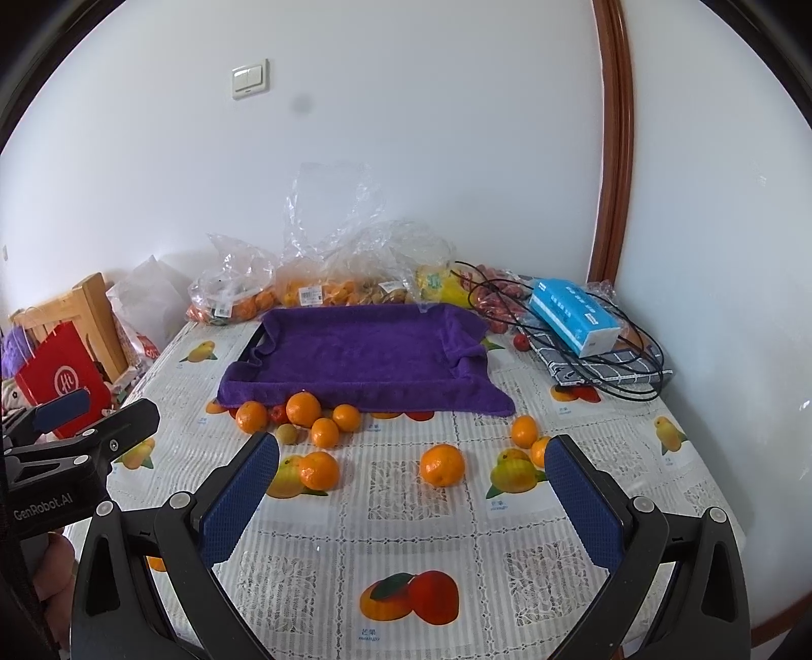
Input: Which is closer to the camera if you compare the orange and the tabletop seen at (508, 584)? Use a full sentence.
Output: The nearer to the camera, of the orange and the tabletop, is the tabletop.
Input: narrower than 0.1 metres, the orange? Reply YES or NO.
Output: YES
